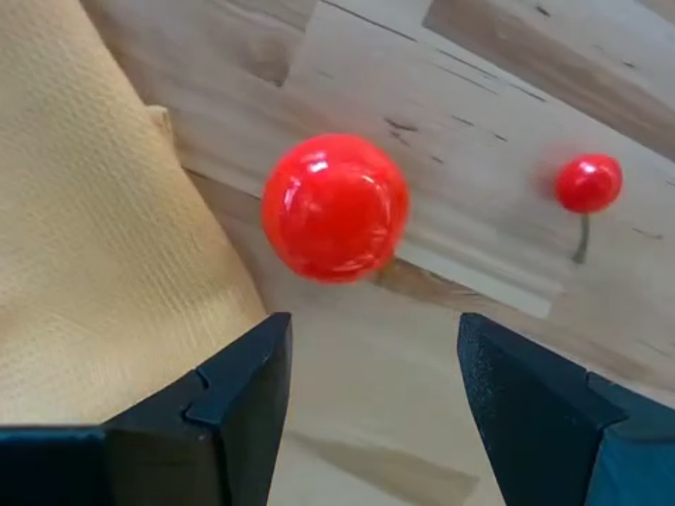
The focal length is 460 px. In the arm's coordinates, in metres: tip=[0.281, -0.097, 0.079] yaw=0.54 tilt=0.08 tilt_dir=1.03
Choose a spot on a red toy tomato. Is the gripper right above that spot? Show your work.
Red toy tomato: at (335, 207)
Going straight down, the gripper lands at: (361, 267)
Gap right in the image: about -0.010 m
Gap up in the image: about 0.021 m
Image right, in the arm's axes = (cos(yaw), sin(yaw)) = (cos(0.54), sin(0.54)) = (0.858, 0.514)
Image up, in the arm's axes = (-sin(yaw), cos(yaw)) = (-0.514, 0.858)
Move = gap right * image right + gap up * image up = -0.010 * (0.858, 0.514) + 0.021 * (-0.514, 0.858) = (-0.019, 0.013) m
Target = tip + move = (0.281, -0.097) + (-0.019, 0.013) = (0.262, -0.084) m
Distance to move = sqrt((-0.019)^2 + 0.013^2) = 0.023 m
Lined up (within 0.02 m)? 0.023 >= 0.02, so no
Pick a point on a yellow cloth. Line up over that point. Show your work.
Yellow cloth: at (16, 211)
Going straight down, the gripper lands at: (361, 267)
Gap right in the image: about -0.127 m
Gap up in the image: about 0.017 m
Image right, in the arm's axes = (cos(yaw), sin(yaw)) = (cos(0.54), sin(0.54)) = (0.858, 0.514)
Image up, in the arm's axes = (-sin(yaw), cos(yaw)) = (-0.514, 0.858)
Move = gap right * image right + gap up * image up = -0.127 * (0.858, 0.514) + 0.017 * (-0.514, 0.858) = (-0.118, -0.051) m
Target = tip + move = (0.281, -0.097) + (-0.118, -0.051) = (0.163, -0.148) m
Distance to move = sqrt((-0.118)^2 + (-0.051)^2) = 0.129 m
Lined up already (within 0.02 m)? 0.129 >= 0.02, so no
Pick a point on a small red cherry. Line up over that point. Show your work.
Small red cherry: at (588, 183)
Going straight down, the gripper lands at: (361, 267)
Gap right in the image: about 0.092 m
Gap up in the image: about 0.025 m
Image right, in the arm's axes = (cos(yaw), sin(yaw)) = (cos(0.54), sin(0.54)) = (0.858, 0.514)
Image up, in the arm's axes = (-sin(yaw), cos(yaw)) = (-0.514, 0.858)
Move = gap right * image right + gap up * image up = 0.092 * (0.858, 0.514) + 0.025 * (-0.514, 0.858) = (0.066, 0.069) m
Target = tip + move = (0.281, -0.097) + (0.066, 0.069) = (0.347, -0.028) m
Distance to move = sqrt(0.066^2 + 0.069^2) = 0.095 m
Lined up already (within 0.02 m)? 0.095 >= 0.02, so no
